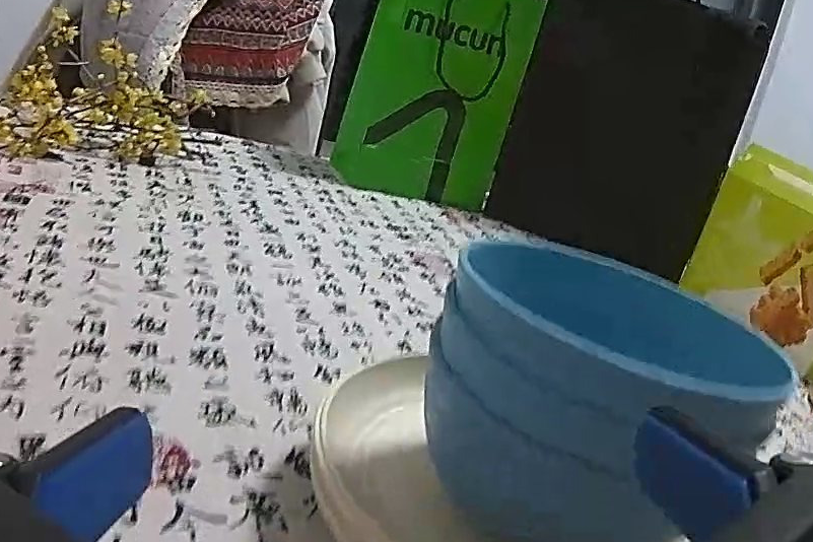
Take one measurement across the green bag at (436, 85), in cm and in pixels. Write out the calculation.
Actual size: about 19.1 cm
Endpoints: (360, 61), (512, 110)
Size in the image = sqrt((512 - 360)^2 + (110 - 61)^2) = 160 px
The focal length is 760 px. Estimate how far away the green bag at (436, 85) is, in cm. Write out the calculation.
Distance = focal length * actual size / size in the image = 760 * 19.1 / 160 = 90.7 cm
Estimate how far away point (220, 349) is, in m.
0.434
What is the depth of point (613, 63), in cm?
86.2
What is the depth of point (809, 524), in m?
0.077
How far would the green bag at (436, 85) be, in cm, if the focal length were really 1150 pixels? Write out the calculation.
Distance = focal length * actual size / size in the image = 1150 * 19.1 / 160 = 137.3 cm
